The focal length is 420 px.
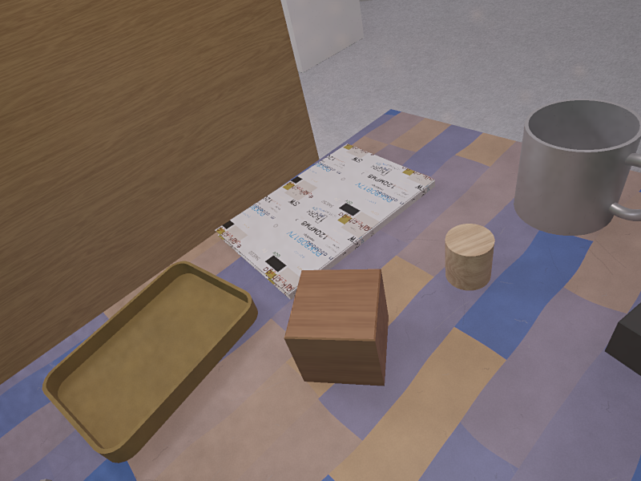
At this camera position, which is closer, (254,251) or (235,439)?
(235,439)

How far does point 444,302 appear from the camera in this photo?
0.359 metres

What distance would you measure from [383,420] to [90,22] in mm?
557

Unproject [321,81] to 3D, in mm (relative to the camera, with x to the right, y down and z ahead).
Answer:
(7, -945, 2488)

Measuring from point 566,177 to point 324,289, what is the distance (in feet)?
0.725

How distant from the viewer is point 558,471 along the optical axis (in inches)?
10.01

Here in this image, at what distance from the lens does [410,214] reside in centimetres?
44.7

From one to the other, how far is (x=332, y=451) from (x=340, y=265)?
0.572ft

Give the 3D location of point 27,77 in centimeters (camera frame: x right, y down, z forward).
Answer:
(-34.5, -19.2, 49.4)

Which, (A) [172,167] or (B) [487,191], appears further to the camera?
(A) [172,167]

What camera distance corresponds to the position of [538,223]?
1.282 ft

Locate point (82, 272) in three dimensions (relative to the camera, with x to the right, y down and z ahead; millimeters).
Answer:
(-359, 49, 631)

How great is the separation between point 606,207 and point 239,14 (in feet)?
1.834

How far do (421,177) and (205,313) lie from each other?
0.902ft

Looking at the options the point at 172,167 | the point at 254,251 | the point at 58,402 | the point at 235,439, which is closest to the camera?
the point at 235,439

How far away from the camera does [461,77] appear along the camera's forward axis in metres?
2.161

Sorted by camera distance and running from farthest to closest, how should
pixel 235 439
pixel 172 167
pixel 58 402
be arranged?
pixel 172 167, pixel 58 402, pixel 235 439

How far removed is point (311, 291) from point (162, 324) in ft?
0.575

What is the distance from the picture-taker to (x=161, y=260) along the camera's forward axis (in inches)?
28.22

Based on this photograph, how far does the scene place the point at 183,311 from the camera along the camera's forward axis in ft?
1.343

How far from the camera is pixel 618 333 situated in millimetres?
280

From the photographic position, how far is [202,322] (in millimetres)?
394

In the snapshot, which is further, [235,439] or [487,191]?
[487,191]
